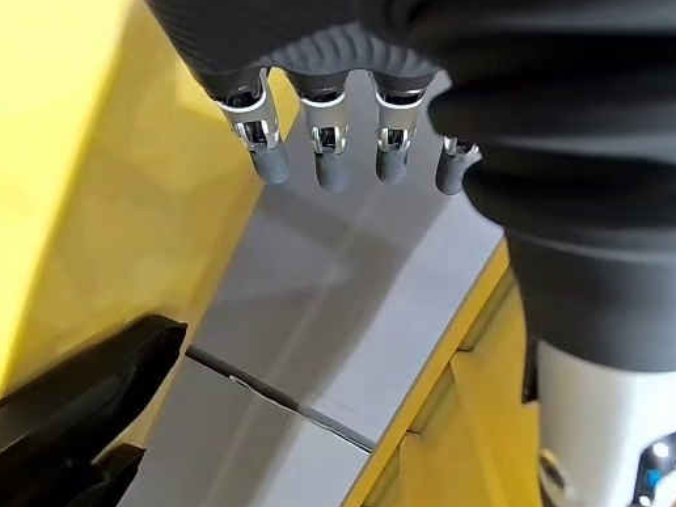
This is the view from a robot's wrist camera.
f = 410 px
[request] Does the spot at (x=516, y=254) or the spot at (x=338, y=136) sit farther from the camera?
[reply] The spot at (x=338, y=136).
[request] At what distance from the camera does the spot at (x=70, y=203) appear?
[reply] 0.227 m.
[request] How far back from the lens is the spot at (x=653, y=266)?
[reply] 0.046 m.
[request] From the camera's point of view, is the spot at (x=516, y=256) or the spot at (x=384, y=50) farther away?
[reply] The spot at (x=384, y=50).
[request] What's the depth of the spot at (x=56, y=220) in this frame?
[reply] 0.225 m.
